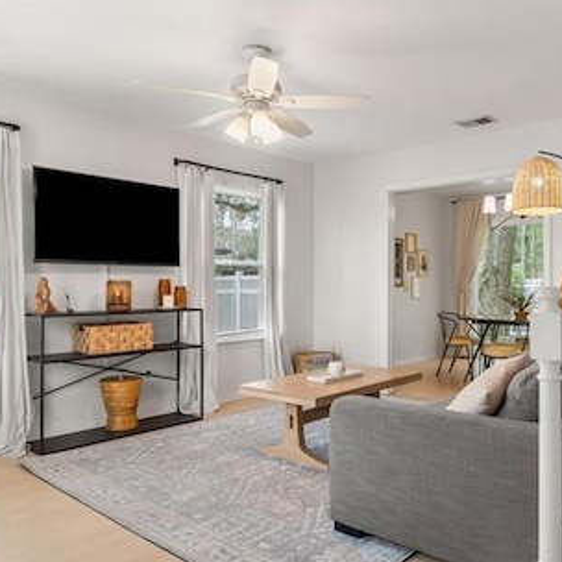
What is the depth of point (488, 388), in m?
2.42
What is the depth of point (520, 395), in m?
2.26
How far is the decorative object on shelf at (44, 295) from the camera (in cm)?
412.5
